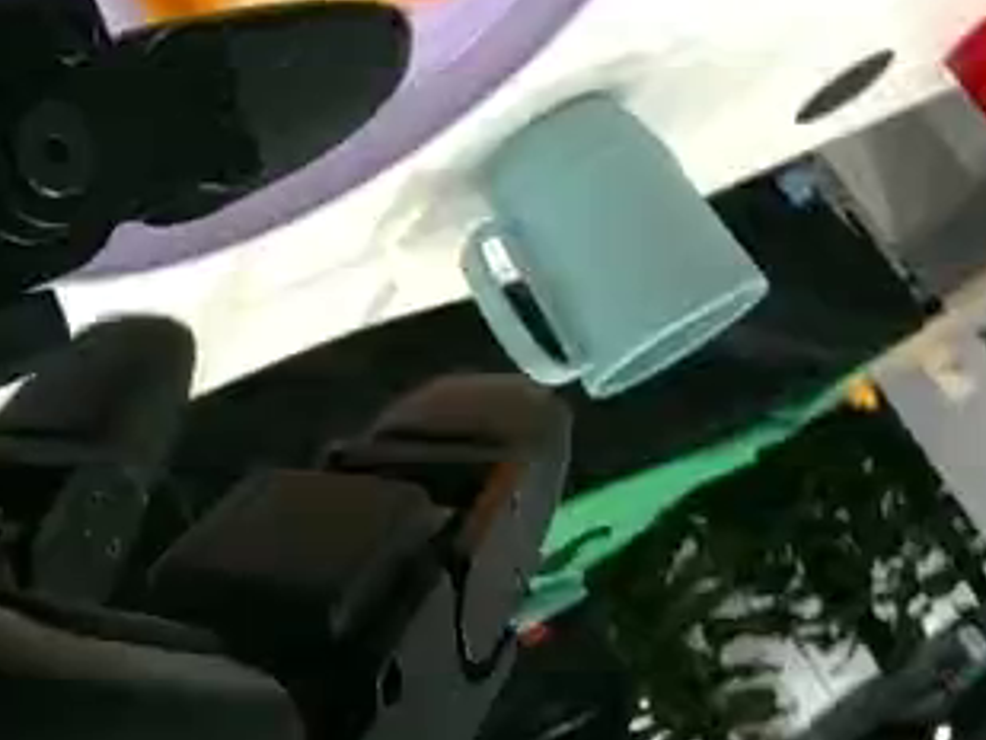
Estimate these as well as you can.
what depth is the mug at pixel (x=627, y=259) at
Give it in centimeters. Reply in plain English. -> The mug at pixel (x=627, y=259) lies at roughly 44.7cm from the camera.
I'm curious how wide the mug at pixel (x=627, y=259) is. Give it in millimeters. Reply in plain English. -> The physical width of the mug at pixel (x=627, y=259) comes out to 90mm.
